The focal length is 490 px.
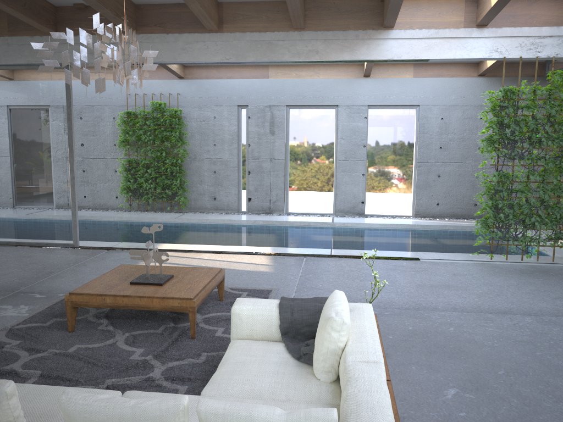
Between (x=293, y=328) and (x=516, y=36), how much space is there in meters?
5.21

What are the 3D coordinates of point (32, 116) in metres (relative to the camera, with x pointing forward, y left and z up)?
(7.33, 3.75, 1.42)

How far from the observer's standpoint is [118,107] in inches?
449

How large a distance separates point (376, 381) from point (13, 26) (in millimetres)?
7294

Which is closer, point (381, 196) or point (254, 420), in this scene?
point (254, 420)

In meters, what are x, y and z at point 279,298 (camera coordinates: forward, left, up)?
(5.09, 0.03, -0.91)

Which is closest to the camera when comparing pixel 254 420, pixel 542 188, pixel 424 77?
pixel 254 420

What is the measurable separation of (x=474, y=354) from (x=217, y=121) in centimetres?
859

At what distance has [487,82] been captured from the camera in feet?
34.1

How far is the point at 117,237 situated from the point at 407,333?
610cm

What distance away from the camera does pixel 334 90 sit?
35.4ft

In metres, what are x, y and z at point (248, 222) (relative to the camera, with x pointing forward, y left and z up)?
(10.38, 0.70, -0.24)

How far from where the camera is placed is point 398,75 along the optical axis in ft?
35.0

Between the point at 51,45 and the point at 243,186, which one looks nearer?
the point at 51,45

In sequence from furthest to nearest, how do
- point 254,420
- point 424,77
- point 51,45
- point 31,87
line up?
1. point 424,77
2. point 31,87
3. point 51,45
4. point 254,420

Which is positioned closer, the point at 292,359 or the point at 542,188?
the point at 292,359

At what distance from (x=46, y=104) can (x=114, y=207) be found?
473 centimetres

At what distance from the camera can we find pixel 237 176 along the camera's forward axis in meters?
11.3

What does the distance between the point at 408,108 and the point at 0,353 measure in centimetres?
918

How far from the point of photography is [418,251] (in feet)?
25.3

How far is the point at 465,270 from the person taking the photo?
20.8ft

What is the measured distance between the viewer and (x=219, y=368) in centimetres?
284

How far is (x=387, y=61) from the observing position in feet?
21.7
